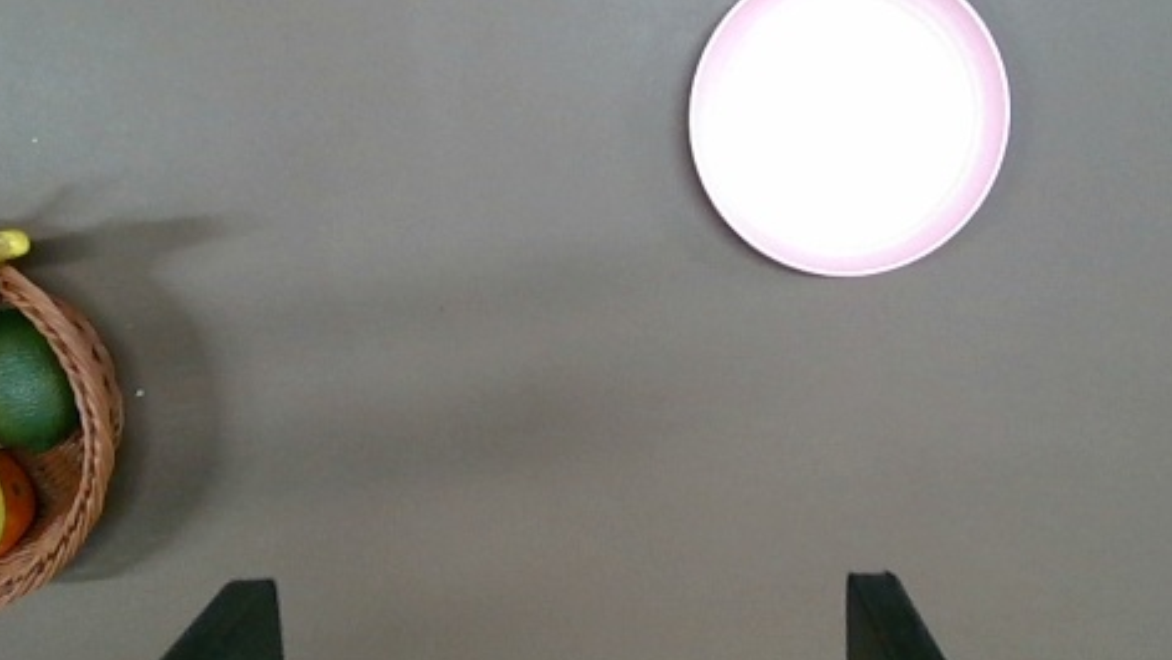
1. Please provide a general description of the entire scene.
A plain grey surface is viewed from above, with a pink and white plate at the upper right and part of a woven brown basket at the left edge. The basket contains a green item and an orange-red item, and a yellow tip is visible just above its rim. Two dark gripper fingers appear at the bottom of the view.
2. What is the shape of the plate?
Round
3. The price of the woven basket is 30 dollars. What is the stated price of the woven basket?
30 dollars
4. Quick one: is the pink plate @ (849, 113) under 10 cm wide? (Y/N)
N
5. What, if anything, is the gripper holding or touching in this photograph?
The gripper is not holding or touching anything.
